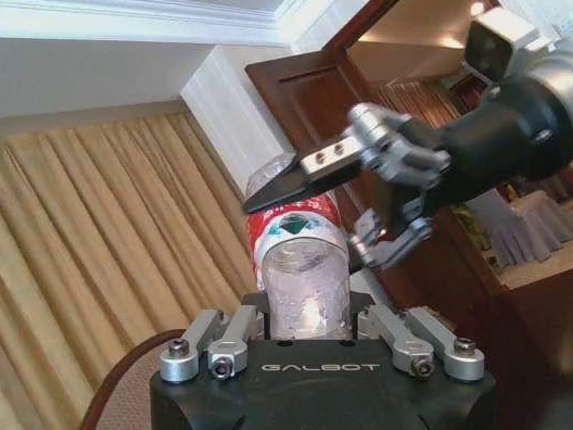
Along the camera's viewing axis, the spot at 382,278 is 7 ft out.
Measured from the camera, the spot at 145,229 is 8 ft away.
The camera sees the spot at 296,101 at a depth of 7 ft.
The camera sees the spot at 221,105 at a depth of 8 ft.
The vector from the spot at 296,101 to the spot at 382,278 has a length of 3 ft.
From the camera, the spot at 79,100 is more distant than the spot at 18,368 by 1 ft.
